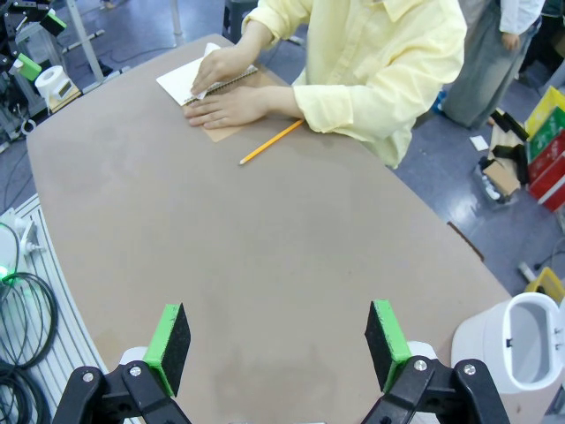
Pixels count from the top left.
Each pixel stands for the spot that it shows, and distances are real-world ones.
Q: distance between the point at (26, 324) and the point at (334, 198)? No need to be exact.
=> distance from the point at (26, 324) to the point at (334, 198) is roughly 0.72 meters
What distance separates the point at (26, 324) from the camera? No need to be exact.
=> The estimated depth of the point at (26, 324) from the camera is 0.52 meters.
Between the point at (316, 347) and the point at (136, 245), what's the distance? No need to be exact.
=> The point at (316, 347) and the point at (136, 245) are 0.33 meters apart.
